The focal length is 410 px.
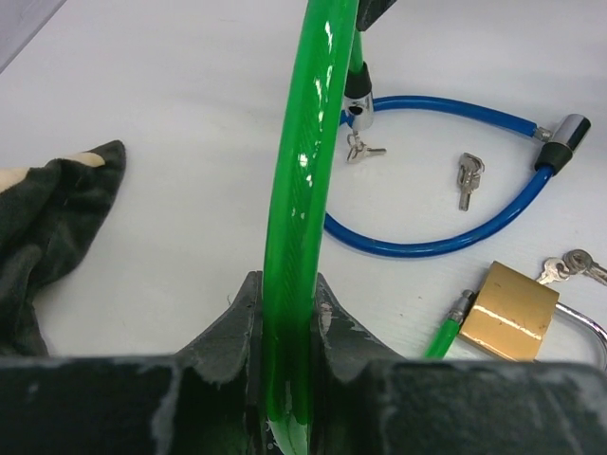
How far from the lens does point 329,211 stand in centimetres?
36.5

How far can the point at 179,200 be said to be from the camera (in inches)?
15.14

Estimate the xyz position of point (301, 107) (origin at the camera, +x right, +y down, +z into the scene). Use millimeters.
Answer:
(-1, -27, 94)

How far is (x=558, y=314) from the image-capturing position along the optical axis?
1.005 ft

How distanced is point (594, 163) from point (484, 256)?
0.14 m

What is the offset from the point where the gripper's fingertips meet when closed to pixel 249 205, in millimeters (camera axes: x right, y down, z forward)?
(-44, -39, 226)

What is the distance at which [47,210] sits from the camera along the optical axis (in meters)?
0.34

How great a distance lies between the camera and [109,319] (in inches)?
13.14

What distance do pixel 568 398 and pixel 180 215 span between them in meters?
0.37

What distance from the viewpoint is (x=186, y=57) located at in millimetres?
481

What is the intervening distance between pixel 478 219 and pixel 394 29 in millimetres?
256

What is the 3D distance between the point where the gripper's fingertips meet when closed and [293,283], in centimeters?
5.0

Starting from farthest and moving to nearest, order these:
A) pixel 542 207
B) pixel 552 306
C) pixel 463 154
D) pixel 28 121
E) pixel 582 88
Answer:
pixel 28 121 > pixel 582 88 > pixel 463 154 > pixel 542 207 > pixel 552 306

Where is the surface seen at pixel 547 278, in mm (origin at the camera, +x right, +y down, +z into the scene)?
(190, 39, 320)

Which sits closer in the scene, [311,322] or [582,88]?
[311,322]

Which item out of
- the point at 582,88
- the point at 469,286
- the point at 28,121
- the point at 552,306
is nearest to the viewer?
the point at 552,306

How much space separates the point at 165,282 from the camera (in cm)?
34.6

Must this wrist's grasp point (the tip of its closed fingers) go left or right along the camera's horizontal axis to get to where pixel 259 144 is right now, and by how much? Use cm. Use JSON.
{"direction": "left", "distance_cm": 3.9}

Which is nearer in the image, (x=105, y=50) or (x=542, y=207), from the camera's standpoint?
(x=542, y=207)

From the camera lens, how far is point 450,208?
358 mm

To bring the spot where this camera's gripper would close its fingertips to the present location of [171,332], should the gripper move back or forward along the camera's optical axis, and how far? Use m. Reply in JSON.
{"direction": "forward", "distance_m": 0.176}

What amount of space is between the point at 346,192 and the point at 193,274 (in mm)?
153

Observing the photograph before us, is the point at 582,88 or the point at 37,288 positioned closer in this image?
the point at 37,288

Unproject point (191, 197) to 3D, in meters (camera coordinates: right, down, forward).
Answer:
(-0.106, -0.028, 0.385)

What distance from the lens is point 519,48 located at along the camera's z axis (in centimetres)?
44.1

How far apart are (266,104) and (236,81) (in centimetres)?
5.2

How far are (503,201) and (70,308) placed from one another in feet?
1.25
